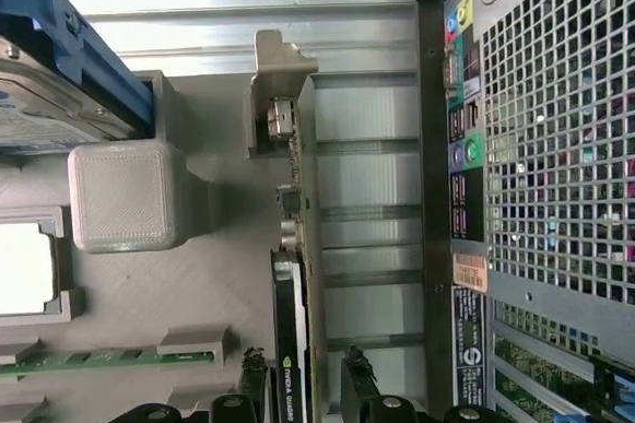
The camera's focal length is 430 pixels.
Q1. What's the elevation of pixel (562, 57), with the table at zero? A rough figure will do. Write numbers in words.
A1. One hundred ten millimetres

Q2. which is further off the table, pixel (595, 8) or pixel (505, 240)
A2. Pixel (595, 8)

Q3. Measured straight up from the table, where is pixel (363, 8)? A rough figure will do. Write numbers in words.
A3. Zero millimetres

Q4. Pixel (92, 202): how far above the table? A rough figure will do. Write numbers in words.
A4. One hundred forty-seven millimetres

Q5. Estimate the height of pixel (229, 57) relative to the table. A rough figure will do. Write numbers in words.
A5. Zero millimetres

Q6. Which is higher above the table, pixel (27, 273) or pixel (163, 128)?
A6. Pixel (163, 128)

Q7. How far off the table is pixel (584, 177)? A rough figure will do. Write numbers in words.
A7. One hundred twenty millimetres

